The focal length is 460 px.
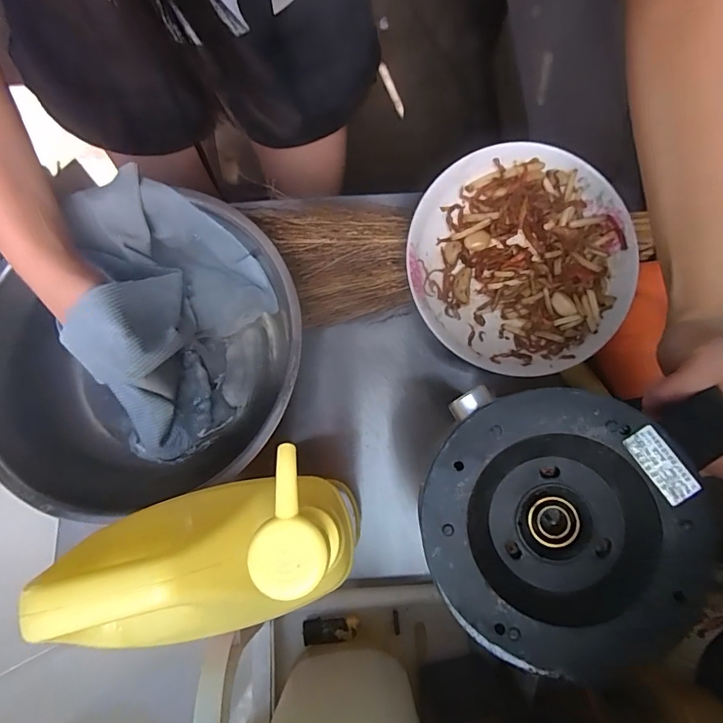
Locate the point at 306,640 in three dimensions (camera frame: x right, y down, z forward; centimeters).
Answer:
(-4.4, 22.7, 37.0)

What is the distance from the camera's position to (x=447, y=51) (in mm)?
1448

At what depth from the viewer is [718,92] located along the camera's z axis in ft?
0.871

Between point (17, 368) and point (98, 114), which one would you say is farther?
point (98, 114)

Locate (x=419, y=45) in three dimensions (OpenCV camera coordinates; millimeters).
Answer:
(182, -994, 1453)

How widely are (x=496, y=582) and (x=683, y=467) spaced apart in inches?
3.98

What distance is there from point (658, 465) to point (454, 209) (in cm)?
26.4

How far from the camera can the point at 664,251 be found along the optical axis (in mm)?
300

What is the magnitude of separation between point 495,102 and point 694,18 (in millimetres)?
1265

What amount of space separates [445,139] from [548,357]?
1223 mm

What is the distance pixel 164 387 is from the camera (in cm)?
35.3

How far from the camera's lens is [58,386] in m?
0.406

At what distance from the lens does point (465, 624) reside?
0.211 m

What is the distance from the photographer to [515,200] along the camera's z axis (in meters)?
0.394

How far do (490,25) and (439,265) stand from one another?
1.451 m

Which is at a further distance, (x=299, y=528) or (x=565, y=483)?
(x=565, y=483)

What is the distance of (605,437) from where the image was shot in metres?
0.217

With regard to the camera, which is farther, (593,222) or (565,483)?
(593,222)

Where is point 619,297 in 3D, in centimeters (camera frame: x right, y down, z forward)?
(21.7, -5.4, 38.8)

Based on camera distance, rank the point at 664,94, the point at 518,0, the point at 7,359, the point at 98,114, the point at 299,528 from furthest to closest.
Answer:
the point at 518,0
the point at 98,114
the point at 7,359
the point at 664,94
the point at 299,528

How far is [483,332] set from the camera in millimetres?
397

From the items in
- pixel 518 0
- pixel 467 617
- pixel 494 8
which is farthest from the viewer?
pixel 494 8

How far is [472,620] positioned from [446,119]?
1478 mm
